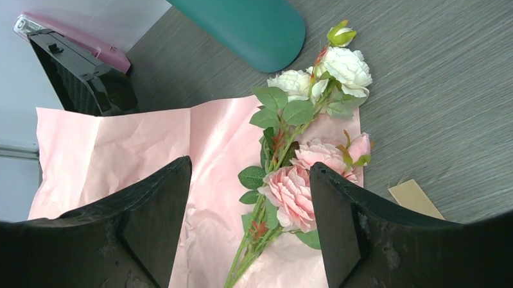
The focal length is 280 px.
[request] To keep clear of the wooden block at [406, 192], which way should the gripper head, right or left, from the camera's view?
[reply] Left
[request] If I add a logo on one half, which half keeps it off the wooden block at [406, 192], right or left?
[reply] Left
